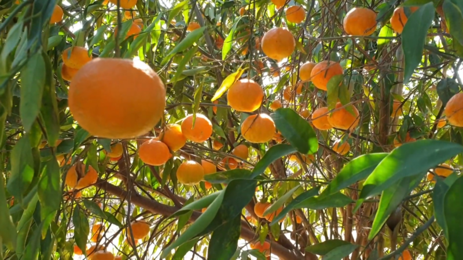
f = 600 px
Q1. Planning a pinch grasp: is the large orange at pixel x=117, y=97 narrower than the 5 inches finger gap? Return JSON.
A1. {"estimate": true}

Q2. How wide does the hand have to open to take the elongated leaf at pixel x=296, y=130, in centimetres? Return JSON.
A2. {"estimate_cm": 2.6}

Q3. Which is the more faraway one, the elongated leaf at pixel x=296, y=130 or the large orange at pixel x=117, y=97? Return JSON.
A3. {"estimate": "elongated leaf"}

